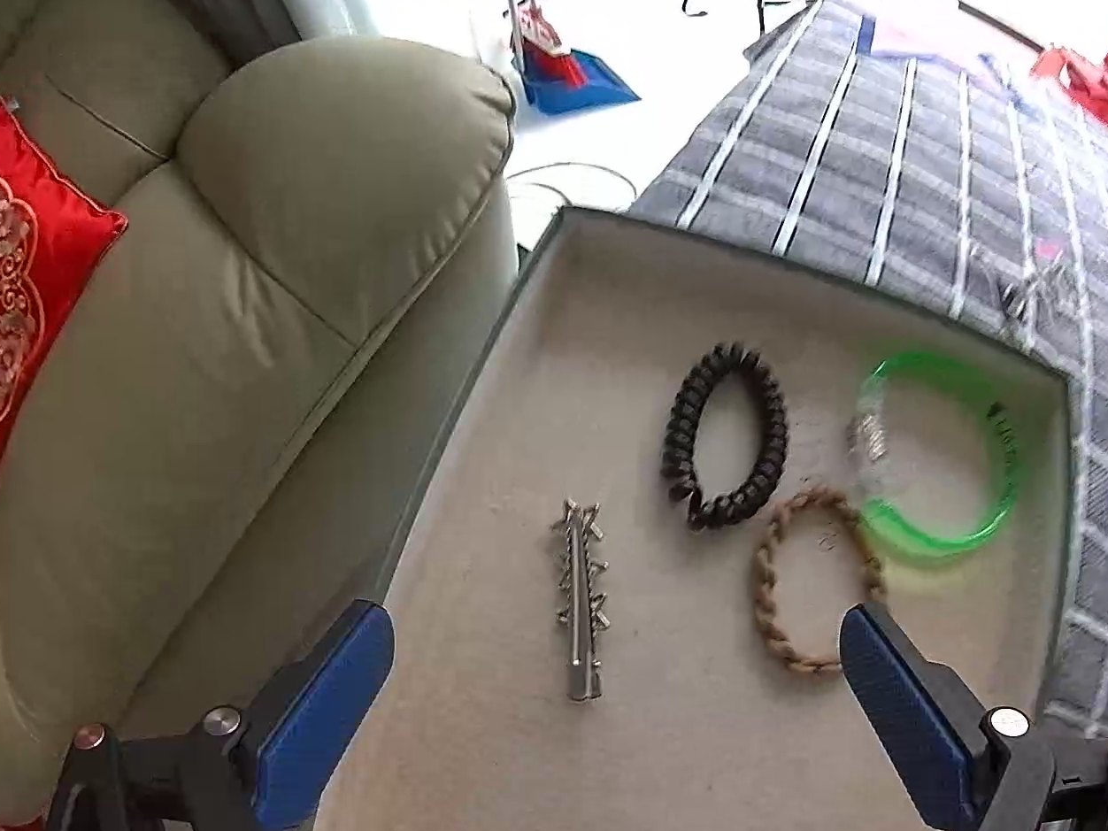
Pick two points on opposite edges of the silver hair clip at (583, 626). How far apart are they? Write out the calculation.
Actual span: about 6.5 cm
Opposite edges: (577, 503), (587, 702)
Apparent span = sqrt((587 - 577)^2 + (702 - 503)^2) = 199 px
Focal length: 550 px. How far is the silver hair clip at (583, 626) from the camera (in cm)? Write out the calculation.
Distance = focal length * actual span / apparent span = 550 * 6.5 / 199 = 18.0 cm
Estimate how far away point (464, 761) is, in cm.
15.3
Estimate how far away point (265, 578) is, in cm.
46.0
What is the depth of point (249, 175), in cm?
34.8
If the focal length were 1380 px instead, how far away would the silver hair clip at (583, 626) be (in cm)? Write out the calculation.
Distance = focal length * actual span / apparent span = 1380 * 6.5 / 199 = 45.1 cm
